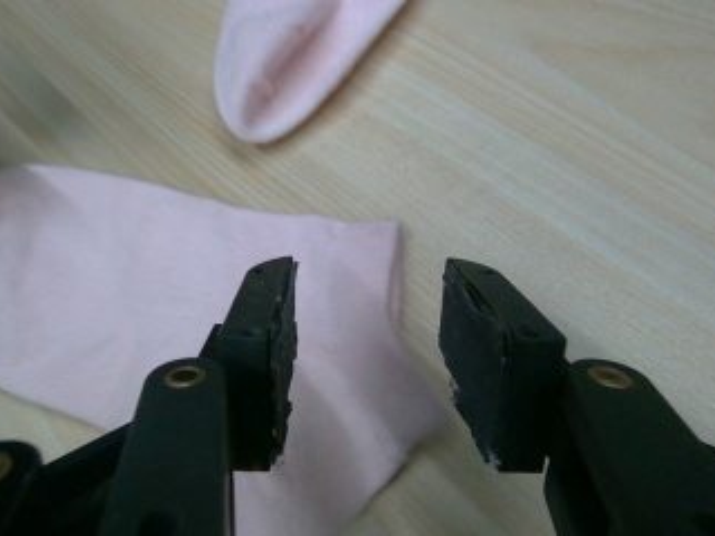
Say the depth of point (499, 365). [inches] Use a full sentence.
From the viewpoint of this photo, point (499, 365) is 2.9 in away.
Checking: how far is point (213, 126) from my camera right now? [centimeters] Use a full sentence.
From where the picture was taken, point (213, 126) is about 18.1 cm away.
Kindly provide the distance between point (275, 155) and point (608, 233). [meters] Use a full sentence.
As the crow flies, point (275, 155) to point (608, 233) is 0.108 m.
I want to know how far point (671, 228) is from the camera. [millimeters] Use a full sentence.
Measured from the camera, point (671, 228) is 138 mm away.
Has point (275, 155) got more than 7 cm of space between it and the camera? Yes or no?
Yes.
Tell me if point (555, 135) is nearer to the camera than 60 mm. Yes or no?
No.
